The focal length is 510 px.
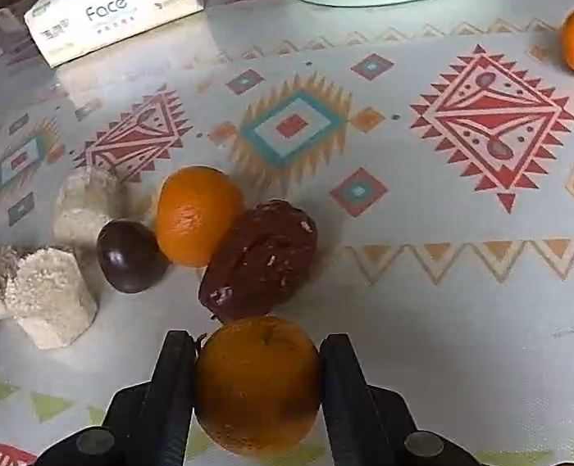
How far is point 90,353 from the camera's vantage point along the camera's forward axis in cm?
17.4

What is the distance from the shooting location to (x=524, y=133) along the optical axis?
18.6 cm

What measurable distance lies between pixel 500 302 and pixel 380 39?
173 millimetres

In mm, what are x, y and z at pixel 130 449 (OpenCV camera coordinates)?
(-26, 37, 77)

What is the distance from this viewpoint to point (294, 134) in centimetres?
22.4

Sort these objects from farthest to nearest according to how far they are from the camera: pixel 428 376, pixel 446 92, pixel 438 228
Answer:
pixel 446 92 → pixel 438 228 → pixel 428 376

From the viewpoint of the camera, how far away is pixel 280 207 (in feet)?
0.534

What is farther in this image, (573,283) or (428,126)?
(428,126)

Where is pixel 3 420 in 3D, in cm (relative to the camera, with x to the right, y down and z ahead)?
(-10.7, 7.3, 16.2)

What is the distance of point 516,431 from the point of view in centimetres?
11.8

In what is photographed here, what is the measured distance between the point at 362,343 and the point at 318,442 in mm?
33

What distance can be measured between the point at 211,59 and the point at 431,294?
214mm

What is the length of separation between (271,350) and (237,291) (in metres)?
0.046

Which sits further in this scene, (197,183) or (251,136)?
(251,136)

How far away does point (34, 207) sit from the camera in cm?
24.8

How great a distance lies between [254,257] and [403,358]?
5.4 centimetres

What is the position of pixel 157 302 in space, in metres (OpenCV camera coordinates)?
(-0.048, 0.026, 0.182)

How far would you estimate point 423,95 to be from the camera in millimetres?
219

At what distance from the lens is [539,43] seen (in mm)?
223

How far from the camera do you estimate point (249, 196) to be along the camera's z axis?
0.676ft

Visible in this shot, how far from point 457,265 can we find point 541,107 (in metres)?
0.091

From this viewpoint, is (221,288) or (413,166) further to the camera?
(413,166)

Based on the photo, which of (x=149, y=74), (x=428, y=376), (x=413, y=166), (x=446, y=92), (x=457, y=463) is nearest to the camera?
(x=457, y=463)
